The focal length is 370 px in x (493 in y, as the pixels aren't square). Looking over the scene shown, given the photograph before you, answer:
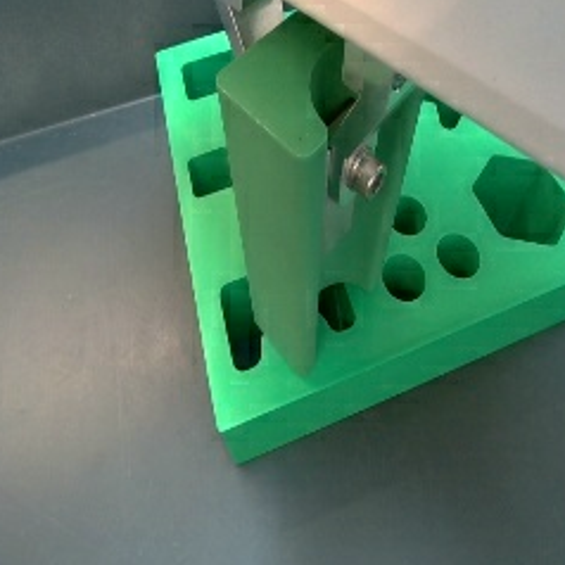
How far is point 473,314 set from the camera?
0.590 ft

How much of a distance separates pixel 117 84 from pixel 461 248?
296 millimetres

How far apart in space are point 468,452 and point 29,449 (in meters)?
0.247

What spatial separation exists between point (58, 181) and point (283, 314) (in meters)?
0.244

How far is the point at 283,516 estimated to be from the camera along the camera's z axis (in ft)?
0.627

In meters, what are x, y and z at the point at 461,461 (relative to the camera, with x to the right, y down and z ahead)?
(0.098, 0.073, 0.200)

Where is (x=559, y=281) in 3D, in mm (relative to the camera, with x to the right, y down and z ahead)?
(140, 0, 186)

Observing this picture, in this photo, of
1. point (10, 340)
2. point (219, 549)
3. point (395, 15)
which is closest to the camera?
point (395, 15)

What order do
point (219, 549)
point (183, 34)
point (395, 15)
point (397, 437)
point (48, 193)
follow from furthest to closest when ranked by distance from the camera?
1. point (183, 34)
2. point (48, 193)
3. point (397, 437)
4. point (219, 549)
5. point (395, 15)

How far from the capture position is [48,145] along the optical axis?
1.037 ft

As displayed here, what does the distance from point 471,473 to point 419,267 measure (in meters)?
0.088

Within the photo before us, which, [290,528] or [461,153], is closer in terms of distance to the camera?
[290,528]

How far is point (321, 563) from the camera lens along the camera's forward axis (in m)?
0.182

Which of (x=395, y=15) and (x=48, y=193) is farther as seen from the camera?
(x=48, y=193)

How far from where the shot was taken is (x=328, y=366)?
17.2 cm

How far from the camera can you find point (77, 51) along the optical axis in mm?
304

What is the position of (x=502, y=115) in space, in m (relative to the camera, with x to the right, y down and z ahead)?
(0.037, -0.021, 0.062)

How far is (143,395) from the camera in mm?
221

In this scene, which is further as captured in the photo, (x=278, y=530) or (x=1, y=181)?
(x=1, y=181)

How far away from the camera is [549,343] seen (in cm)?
22.6

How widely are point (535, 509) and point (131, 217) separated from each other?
0.289 meters

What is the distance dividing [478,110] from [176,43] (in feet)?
1.043

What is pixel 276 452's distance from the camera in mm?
205
